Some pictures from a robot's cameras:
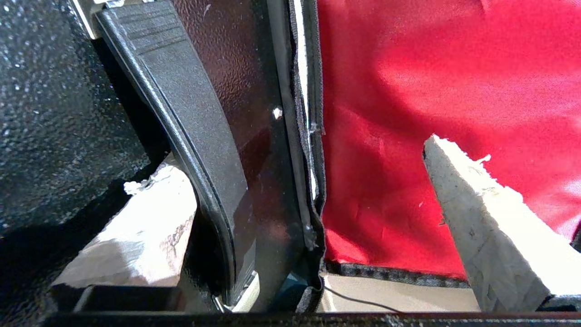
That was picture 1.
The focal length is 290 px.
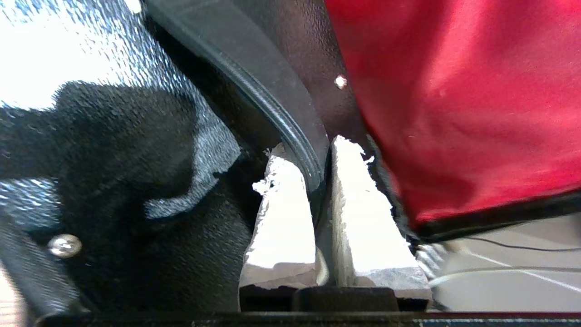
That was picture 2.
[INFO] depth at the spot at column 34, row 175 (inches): 3.7
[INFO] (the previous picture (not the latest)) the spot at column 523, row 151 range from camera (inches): 7.8
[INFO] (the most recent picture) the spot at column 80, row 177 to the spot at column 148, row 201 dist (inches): 1.0
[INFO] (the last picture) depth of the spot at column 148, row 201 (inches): 4.6
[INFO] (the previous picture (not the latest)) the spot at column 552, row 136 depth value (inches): 7.5
